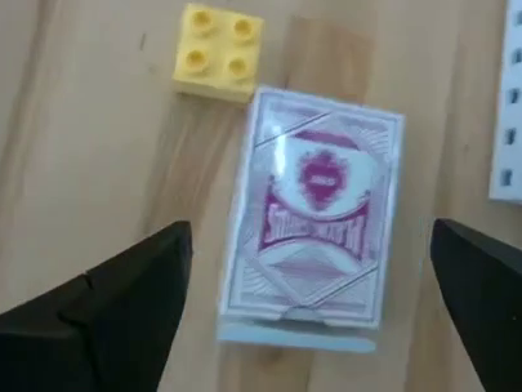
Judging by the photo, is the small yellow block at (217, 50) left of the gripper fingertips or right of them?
left
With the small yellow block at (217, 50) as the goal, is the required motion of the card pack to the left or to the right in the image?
left
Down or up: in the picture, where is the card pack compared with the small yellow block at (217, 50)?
down
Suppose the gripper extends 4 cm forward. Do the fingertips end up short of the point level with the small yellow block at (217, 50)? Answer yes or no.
Yes
